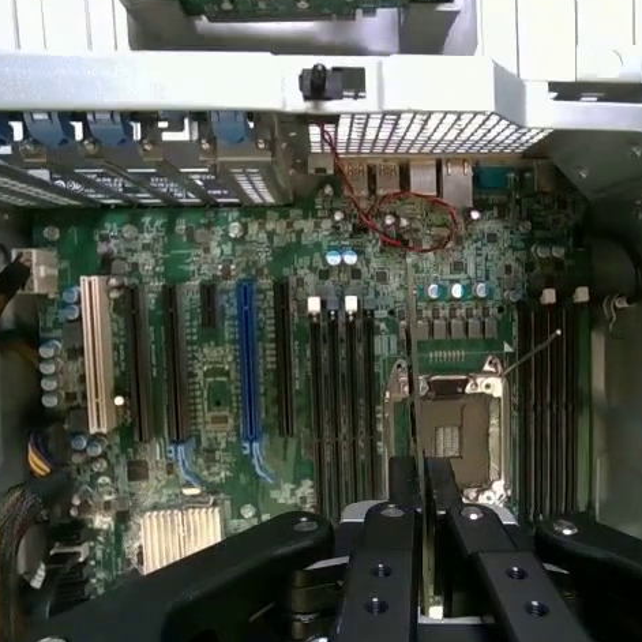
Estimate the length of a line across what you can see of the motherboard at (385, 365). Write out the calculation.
Real size ≈ 31.8 cm
Edge pixels: (44, 405), (587, 342)
Size in pixels = √((587 − 44)² + (405 − 342)²) = 547 px
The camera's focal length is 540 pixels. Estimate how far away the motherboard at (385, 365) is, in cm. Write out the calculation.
Depth = focal length × real size / size in pixels = 540 × 31.8 / 547 = 31.4 cm
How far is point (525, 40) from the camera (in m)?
0.34
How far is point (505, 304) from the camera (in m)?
0.33
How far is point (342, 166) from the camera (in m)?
0.29
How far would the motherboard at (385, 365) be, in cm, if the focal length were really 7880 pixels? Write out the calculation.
Depth = focal length × real size / size in pixels = 7880 × 31.8 / 547 = 458.1 cm
